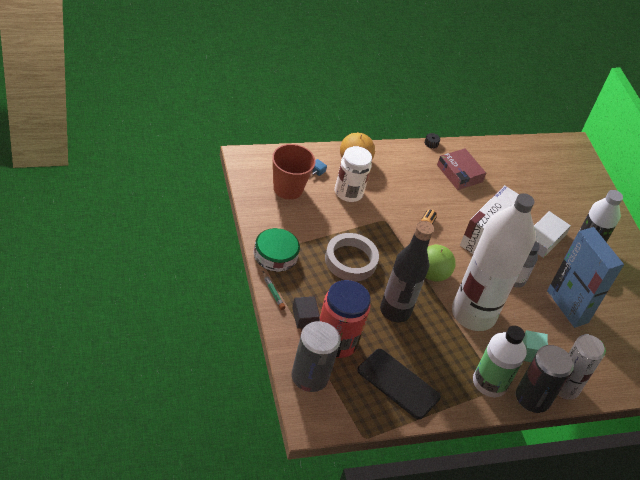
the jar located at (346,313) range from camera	1.68 m
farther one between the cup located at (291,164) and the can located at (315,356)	the cup
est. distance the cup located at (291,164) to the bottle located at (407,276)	0.41 m
